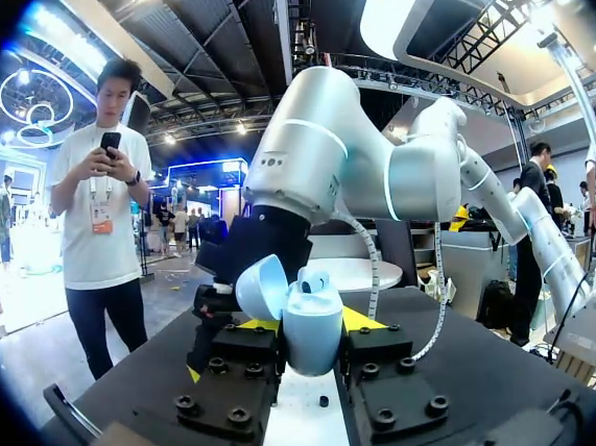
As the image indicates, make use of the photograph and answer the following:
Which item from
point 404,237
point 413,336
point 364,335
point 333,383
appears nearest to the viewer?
point 364,335

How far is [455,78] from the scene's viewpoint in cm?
198.3

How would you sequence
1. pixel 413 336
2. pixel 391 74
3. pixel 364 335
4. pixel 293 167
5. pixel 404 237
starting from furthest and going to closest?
pixel 391 74 > pixel 404 237 > pixel 413 336 > pixel 293 167 > pixel 364 335

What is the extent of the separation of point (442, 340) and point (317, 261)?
3.482 ft

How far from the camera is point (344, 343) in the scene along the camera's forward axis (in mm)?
94

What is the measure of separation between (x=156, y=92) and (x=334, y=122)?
4554 millimetres

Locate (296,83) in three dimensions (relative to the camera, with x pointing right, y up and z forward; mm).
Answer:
(-4, 163, 221)

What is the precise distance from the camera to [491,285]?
1.293 metres

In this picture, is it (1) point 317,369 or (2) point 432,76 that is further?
(2) point 432,76

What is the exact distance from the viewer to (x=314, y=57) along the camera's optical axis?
8.669 ft

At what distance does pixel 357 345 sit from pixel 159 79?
462.1 cm

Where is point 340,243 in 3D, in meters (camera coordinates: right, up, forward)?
(0.282, -0.135, 1.433)

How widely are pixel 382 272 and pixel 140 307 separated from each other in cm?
115.8

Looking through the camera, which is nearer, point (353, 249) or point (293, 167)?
point (293, 167)

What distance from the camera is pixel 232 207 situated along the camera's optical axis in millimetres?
6362

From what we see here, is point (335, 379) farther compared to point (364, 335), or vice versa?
point (335, 379)

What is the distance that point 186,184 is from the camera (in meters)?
6.571

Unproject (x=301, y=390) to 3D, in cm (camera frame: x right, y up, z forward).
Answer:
(0.0, -21.2, 22.0)

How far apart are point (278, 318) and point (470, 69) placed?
165.67 inches

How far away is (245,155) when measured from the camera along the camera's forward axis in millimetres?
6618

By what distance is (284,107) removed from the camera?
8.28 inches

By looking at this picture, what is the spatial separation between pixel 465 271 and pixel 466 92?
3632mm

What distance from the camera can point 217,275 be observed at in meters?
0.194
